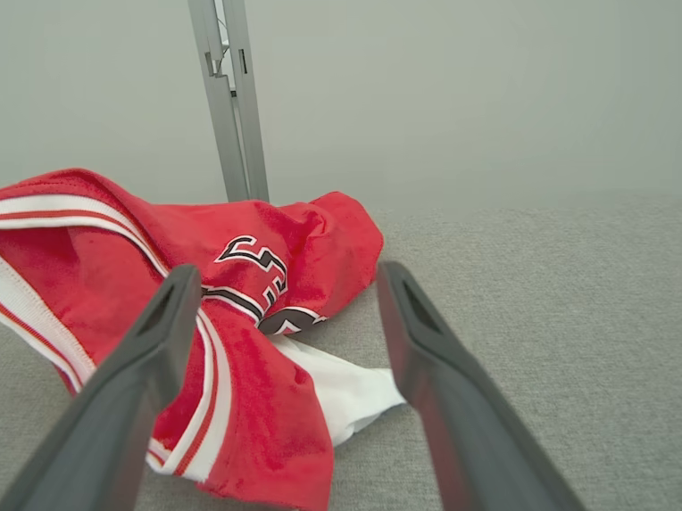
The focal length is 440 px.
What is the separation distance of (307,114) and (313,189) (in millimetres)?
128

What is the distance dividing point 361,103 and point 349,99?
0.066ft

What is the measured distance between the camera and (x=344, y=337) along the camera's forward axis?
11.33 inches

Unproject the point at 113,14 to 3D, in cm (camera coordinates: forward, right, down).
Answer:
(60.6, -33.7, -36.3)

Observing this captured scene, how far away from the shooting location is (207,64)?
650 millimetres

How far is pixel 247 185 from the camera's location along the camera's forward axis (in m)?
0.757

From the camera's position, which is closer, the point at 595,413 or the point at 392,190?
the point at 595,413

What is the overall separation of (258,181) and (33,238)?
574mm

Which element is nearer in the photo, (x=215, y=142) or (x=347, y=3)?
(x=347, y=3)

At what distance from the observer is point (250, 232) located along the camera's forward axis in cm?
26.8

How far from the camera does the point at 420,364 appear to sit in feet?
0.286

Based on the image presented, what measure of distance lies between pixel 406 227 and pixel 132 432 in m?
0.368

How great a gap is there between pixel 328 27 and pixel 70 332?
58.3 centimetres

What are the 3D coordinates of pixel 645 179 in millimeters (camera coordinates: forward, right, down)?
(769, 482, -122)

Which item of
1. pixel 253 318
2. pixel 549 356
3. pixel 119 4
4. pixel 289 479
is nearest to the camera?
pixel 289 479

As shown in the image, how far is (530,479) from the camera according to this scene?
6.6 centimetres

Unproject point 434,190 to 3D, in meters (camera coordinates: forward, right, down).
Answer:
(0.771, 0.155, -0.110)

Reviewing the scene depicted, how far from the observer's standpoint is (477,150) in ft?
2.422

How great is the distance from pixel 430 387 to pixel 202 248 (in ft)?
0.601

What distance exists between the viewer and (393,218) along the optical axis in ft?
1.438

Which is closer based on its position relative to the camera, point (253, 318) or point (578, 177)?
point (253, 318)

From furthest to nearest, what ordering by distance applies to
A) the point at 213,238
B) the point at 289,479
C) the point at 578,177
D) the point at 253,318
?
the point at 578,177 > the point at 213,238 > the point at 253,318 > the point at 289,479

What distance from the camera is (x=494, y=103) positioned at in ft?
2.303
